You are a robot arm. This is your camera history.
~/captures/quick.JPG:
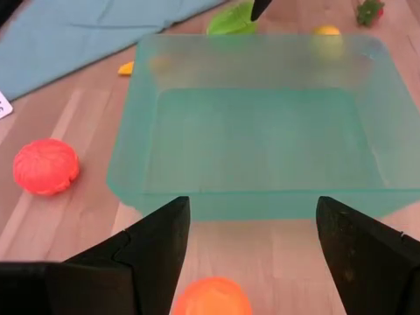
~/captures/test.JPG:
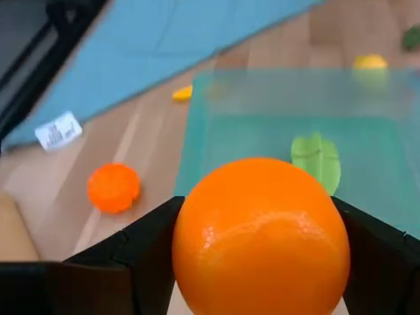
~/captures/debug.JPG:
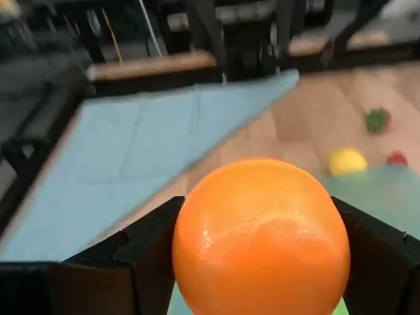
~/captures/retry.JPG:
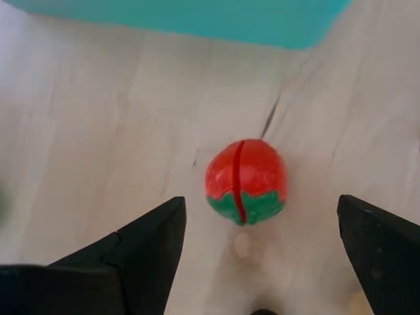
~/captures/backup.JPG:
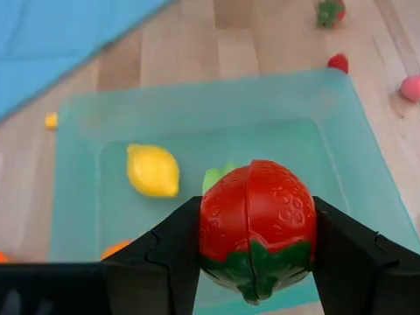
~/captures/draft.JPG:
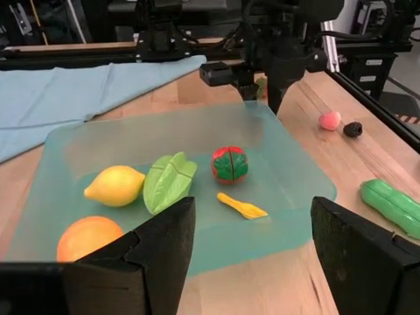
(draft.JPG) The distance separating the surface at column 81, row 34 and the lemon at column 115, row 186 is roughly 31.5 in.
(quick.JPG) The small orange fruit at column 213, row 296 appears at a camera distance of 7.2 in.
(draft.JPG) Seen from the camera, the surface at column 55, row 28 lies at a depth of 111.9 in.
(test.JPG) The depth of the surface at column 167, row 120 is 14.7 in.
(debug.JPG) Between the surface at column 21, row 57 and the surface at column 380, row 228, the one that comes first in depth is the surface at column 380, row 228.
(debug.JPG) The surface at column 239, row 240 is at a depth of 2.7 in.
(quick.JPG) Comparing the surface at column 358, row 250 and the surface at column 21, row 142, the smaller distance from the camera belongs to the surface at column 358, row 250.
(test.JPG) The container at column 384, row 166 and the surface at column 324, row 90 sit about 4.3 in from each other.
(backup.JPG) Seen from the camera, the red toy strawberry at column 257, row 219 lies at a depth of 3.2 in.
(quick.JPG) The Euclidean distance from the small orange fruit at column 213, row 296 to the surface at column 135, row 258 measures 5.5 in.
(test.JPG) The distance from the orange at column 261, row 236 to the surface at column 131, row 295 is 1.3 in.
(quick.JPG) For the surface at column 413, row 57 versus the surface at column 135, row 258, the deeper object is the surface at column 413, row 57.
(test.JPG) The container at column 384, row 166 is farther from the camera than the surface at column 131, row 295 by 9.4 in.
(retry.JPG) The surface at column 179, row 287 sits 6.8 in from the camera.
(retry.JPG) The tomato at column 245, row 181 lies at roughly 4.9 in from the camera.
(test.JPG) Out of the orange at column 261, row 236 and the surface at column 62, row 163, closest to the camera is the orange at column 261, row 236.
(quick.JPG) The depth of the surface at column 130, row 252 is 2.5 in.
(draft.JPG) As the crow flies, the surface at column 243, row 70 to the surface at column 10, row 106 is 15.7 in.
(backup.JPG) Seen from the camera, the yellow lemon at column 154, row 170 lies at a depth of 9.6 in.
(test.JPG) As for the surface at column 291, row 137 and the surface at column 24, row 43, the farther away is the surface at column 24, row 43.
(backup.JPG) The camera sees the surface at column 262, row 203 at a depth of 3.3 in.
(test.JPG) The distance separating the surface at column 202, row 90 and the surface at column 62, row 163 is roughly 7.4 in.
